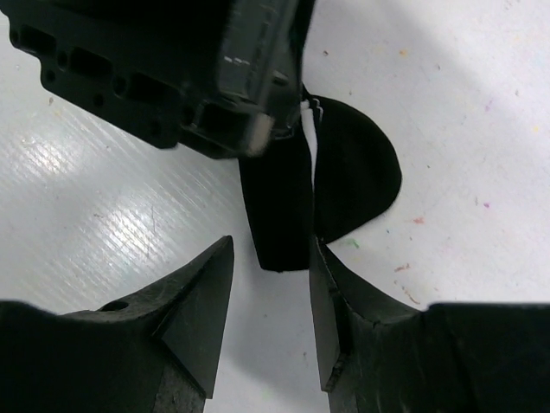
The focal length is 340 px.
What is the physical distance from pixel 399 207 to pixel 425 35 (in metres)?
0.097

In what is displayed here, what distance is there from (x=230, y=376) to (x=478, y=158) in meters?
0.179

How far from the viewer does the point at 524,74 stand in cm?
19.0

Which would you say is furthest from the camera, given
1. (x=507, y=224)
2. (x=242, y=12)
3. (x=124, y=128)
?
(x=507, y=224)

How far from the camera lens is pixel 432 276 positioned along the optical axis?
0.184m

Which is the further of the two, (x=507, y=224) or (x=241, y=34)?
(x=507, y=224)

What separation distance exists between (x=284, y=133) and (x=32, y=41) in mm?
97

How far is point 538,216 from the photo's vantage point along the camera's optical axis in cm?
18.9

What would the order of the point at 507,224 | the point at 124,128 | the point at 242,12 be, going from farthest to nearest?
the point at 507,224, the point at 124,128, the point at 242,12

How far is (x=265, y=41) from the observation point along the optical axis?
64mm

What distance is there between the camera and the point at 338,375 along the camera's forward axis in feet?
0.236

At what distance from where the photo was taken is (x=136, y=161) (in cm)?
17.3

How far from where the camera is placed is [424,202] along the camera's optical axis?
18.4 centimetres

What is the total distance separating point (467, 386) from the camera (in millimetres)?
29

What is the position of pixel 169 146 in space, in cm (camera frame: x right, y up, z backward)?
(-2.4, 1.4, -7.8)

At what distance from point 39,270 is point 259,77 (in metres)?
0.162

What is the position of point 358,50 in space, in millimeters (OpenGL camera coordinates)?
(45, 85, -183)

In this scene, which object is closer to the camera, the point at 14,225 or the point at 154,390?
the point at 154,390

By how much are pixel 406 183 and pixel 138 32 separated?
154mm

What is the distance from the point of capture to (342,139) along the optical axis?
7.03 inches

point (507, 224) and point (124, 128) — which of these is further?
point (507, 224)

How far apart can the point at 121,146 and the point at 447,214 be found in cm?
17.7

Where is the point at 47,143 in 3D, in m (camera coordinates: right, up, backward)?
(-0.113, 0.031, -0.169)
